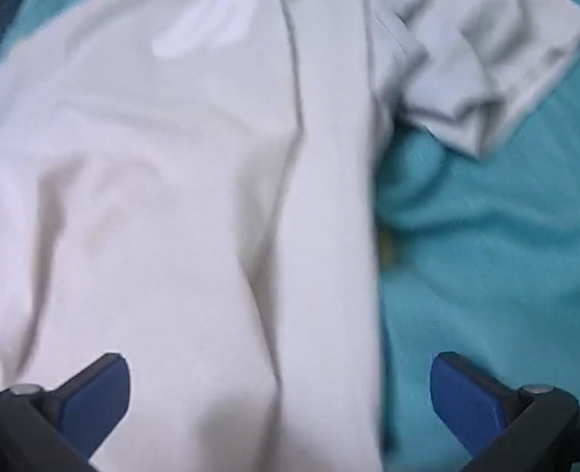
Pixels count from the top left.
Let me know the depth of point (119, 170). In m, please. Answer in JSON. Answer: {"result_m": 0.310}
Let me know the depth of point (389, 235). In m, please. Answer in JSON. Answer: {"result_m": 0.235}
Let me know the depth of point (225, 58). In m, please. Answer in JSON. Answer: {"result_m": 0.347}
Let me know the depth of point (23, 411). In m, please. Answer in JSON. Answer: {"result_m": 0.078}
Let me know the depth of point (457, 170). In m, please. Answer in JSON. Answer: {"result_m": 0.248}
